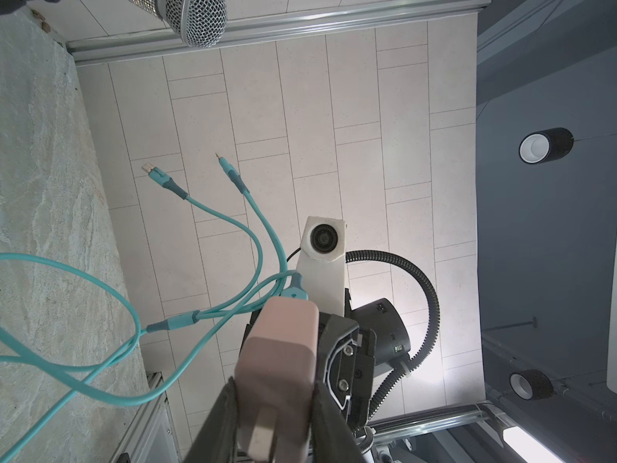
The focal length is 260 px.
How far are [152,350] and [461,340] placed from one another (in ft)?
2.841

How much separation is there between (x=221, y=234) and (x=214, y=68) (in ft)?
1.181

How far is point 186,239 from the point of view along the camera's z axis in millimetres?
600

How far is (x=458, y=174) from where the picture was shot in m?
0.756

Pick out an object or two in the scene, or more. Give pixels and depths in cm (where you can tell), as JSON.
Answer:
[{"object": "pink adapter", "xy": [274, 352], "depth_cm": 8.1}, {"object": "teal cable", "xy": [54, 320]}, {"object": "microphone", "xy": [196, 16], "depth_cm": 19.6}]

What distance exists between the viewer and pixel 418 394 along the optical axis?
799 millimetres

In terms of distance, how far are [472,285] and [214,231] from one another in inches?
28.94

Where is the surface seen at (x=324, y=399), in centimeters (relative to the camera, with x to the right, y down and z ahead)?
(0.4, 4.8, 7.8)

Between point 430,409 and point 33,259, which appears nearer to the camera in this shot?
point 33,259

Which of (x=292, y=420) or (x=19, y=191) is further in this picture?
(x=19, y=191)

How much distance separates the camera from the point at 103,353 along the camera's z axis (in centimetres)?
40.8

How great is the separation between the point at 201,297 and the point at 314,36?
64.6cm

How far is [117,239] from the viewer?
1.817 feet

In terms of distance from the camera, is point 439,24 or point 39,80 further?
point 439,24

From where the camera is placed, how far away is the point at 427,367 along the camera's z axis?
2.607 ft

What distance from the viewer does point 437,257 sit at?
2.510 ft

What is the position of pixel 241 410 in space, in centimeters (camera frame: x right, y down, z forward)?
(-2.1, 5.3, 7.7)

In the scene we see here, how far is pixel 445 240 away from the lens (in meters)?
0.766
